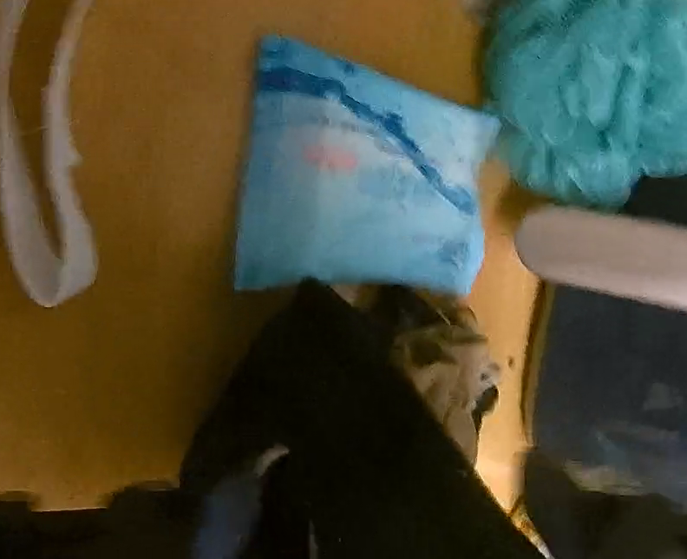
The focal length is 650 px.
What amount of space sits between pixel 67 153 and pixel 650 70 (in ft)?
0.64

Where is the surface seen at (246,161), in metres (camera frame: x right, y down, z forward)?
(-0.028, -0.034, 0.186)

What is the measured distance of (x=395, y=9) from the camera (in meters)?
0.22

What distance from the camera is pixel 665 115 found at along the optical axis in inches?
8.58

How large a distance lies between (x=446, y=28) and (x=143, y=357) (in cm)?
16.7

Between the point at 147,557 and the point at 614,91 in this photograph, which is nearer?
the point at 147,557

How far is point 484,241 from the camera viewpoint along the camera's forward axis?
287 mm

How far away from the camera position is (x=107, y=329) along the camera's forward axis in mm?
166

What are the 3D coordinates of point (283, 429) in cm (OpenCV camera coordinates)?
(-1.3, 3.3, 14.1)

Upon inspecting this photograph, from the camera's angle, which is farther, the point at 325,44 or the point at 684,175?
the point at 684,175

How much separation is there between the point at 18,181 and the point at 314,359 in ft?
0.27

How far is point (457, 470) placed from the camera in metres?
0.12

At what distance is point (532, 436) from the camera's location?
329 millimetres

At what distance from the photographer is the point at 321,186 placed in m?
0.19

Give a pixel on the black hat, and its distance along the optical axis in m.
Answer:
(350,449), 0.131 m

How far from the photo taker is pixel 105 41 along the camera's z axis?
15.0 centimetres

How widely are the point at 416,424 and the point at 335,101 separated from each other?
10.5cm

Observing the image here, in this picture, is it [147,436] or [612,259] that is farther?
[612,259]
